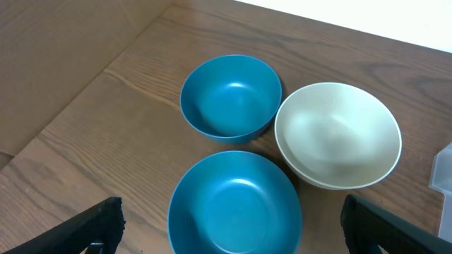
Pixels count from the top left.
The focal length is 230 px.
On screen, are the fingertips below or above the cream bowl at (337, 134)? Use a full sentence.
In the picture, the fingertips are below the cream bowl at (337, 134).
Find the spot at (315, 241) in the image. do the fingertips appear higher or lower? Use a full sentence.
In the image, the fingertips appear higher than the spot at (315, 241).
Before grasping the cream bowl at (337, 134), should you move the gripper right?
yes
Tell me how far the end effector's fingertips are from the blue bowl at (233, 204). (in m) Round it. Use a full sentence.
Measured at the fingertips, my distance to the blue bowl at (233, 204) is 0.26 metres.
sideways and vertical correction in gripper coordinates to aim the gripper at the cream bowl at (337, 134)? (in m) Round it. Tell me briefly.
Go 0.19 metres right and 0.11 metres down.
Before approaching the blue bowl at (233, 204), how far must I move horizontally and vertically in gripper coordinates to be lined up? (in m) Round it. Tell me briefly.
Go 0.01 metres right and 0.19 metres down.
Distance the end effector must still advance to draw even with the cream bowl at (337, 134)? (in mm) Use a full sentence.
Along the gripper's pointing direction, the cream bowl at (337, 134) lies ahead of the fingertips by 271 millimetres.
